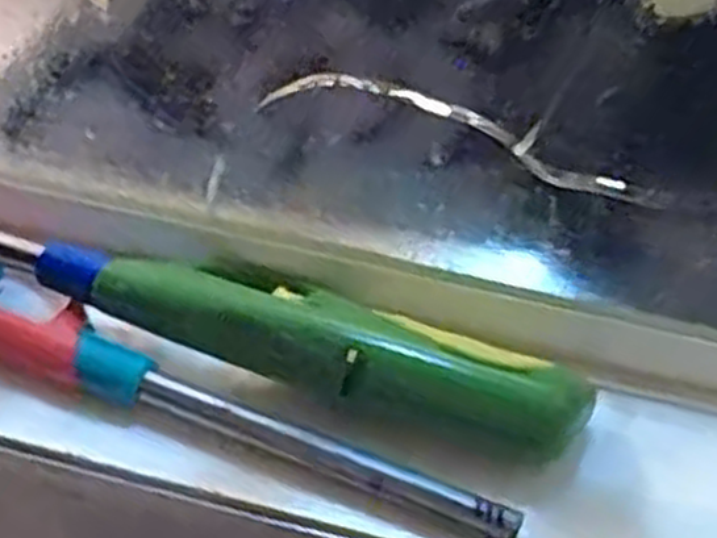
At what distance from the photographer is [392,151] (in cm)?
28.7

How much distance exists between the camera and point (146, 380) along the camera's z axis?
292 mm

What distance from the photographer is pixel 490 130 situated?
27.3cm

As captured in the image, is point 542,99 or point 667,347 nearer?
point 542,99

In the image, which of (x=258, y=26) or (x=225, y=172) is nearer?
(x=258, y=26)

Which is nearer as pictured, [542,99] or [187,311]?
[542,99]

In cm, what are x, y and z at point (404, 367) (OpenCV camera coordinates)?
(1.3, 2.7, 28.3)

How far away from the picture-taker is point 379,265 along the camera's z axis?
31.2cm

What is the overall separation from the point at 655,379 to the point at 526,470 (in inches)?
2.23

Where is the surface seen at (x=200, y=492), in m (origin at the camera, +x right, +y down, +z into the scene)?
(-0.043, 0.060, 0.282)

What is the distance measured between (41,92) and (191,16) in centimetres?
6.0

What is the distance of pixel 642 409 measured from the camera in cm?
30.8

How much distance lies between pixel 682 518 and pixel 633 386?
0.046 m

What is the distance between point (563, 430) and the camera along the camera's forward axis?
27.8 cm

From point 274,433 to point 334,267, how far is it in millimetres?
59

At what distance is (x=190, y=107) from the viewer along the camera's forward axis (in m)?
0.297

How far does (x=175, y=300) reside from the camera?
0.296 m

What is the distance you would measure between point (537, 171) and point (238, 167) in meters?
0.088

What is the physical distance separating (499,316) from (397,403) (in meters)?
0.045

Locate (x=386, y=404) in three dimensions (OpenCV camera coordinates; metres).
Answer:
(0.008, 0.037, 0.287)

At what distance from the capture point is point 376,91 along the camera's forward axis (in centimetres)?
27.6
